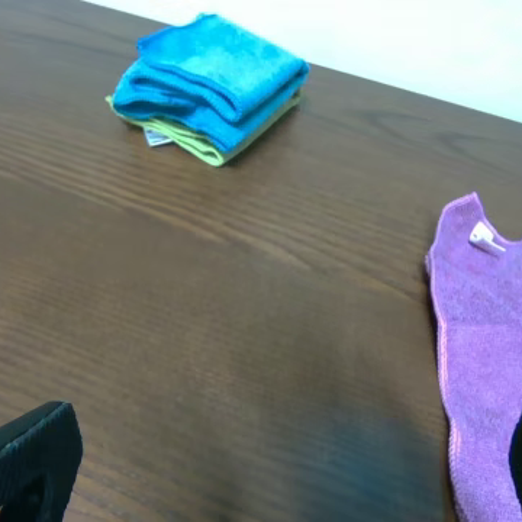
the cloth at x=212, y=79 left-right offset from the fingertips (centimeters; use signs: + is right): -6.0
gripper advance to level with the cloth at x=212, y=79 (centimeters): 30.5
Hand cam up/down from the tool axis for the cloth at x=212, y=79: up
